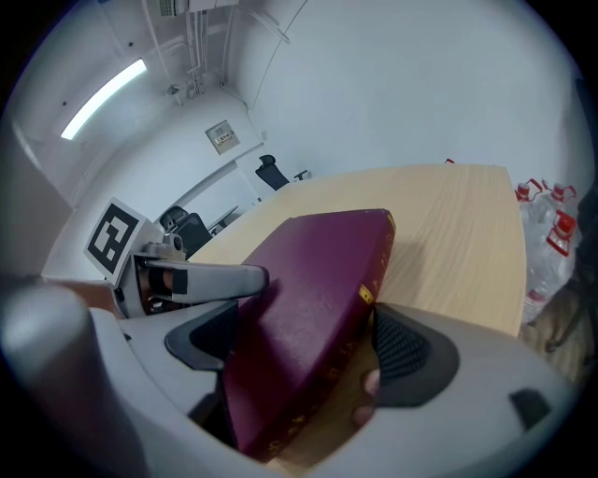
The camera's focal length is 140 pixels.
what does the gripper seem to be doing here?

it looks like it's gripping a thick hardcover book to pick it up or put it down at the table.

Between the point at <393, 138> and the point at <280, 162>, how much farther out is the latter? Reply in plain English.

The distance from the camera to the point at <280, 162> exceeds that to the point at <393, 138> by 1670 mm.

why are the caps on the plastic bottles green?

they're not green, the caps are red.

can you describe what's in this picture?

a grey gripper with black pads is around a thick maroon book by a light wooden table in a white-walled room. clear plastic bottles with red caps stand off to the right, and there are dark office chairs in the background. a black and white square marker is on the left, and a bright strip light is on the ceiling.

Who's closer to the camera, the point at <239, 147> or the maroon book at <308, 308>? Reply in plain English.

Between the point at <239, 147> and the maroon book at <308, 308>, the lens is nearest to the maroon book at <308, 308>.

